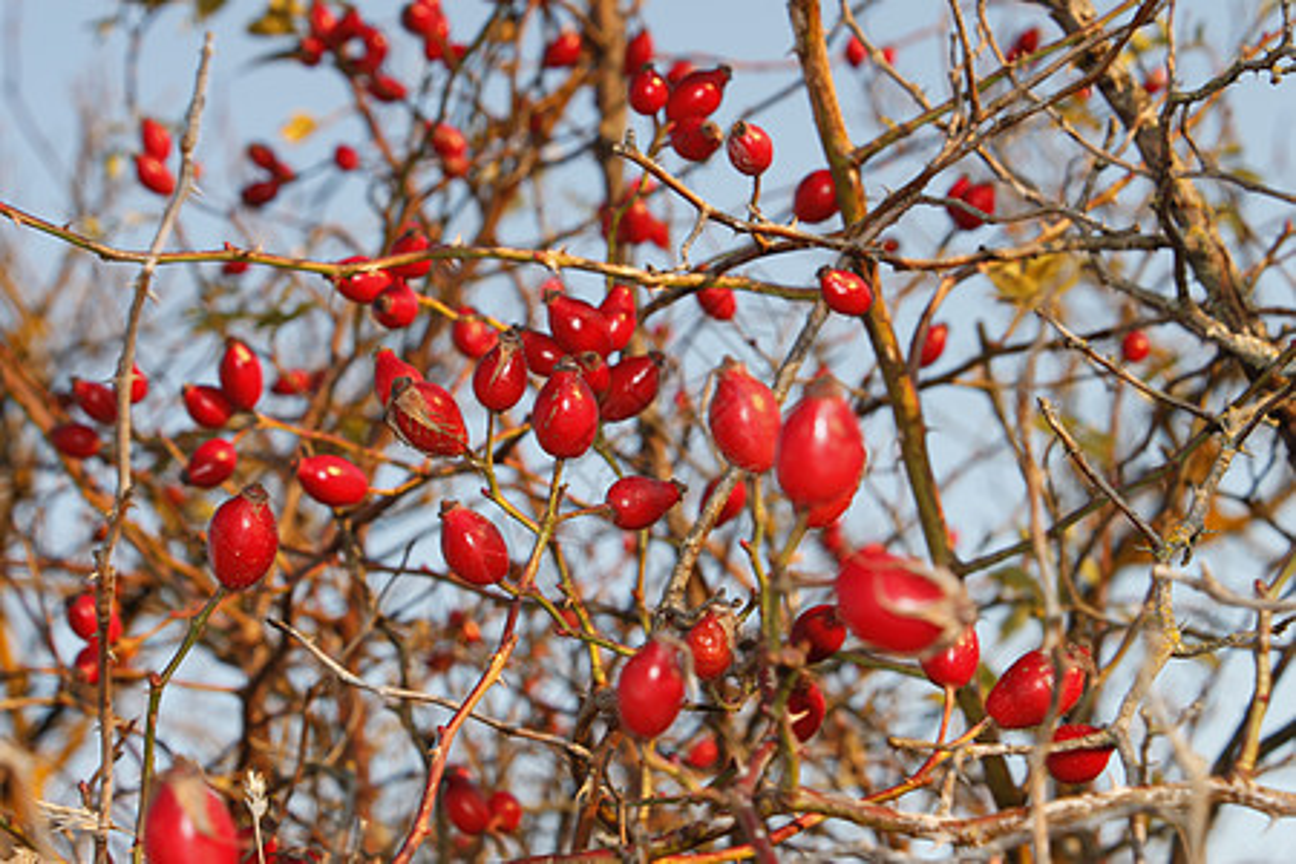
1. Depth of the ripe rose hip at (900, 603) from the viewer?
275 mm from the camera.
2. would the shiny red fruit at (819, 447) be more than 30 mm across
(yes/no)
No
3. gripper aperture needed for the red berry with dark tip at (243, 540)?
13 mm
4. Tell me the distance from the camera to the shiny red fruit at (819, 447).
Maybe 286 mm.
